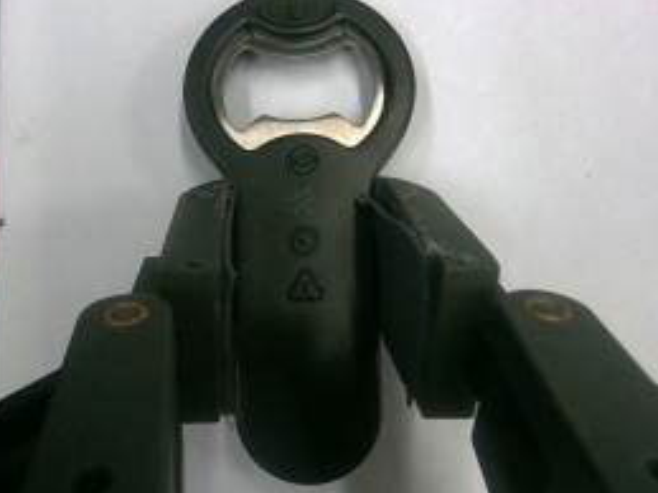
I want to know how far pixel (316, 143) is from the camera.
Close to 9.1 centimetres.
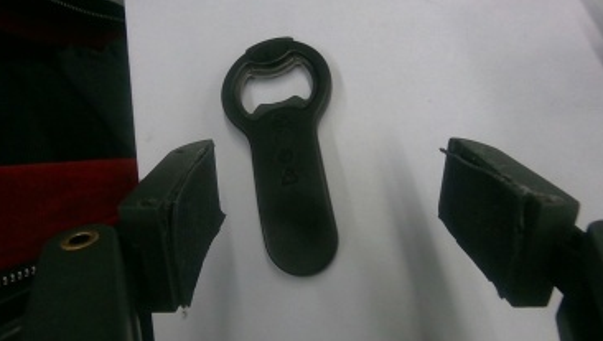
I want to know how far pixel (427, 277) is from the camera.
Close to 12.0 centimetres.
